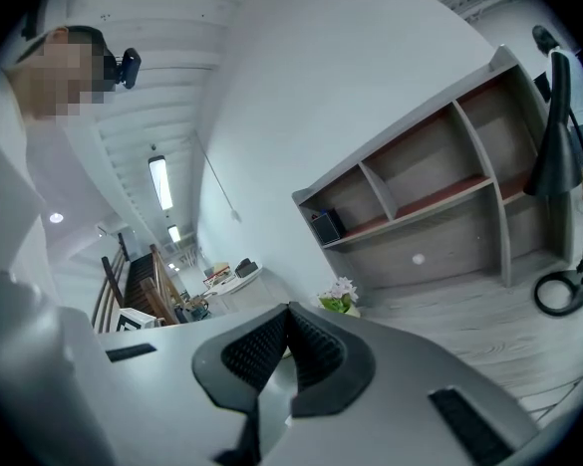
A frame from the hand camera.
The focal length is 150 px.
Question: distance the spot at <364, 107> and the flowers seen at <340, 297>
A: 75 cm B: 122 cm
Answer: A: 75 cm

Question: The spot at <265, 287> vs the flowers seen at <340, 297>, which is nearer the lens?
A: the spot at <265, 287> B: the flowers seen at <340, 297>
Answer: B: the flowers seen at <340, 297>

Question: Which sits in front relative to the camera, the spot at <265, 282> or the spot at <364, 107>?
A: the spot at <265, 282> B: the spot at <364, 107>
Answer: B: the spot at <364, 107>

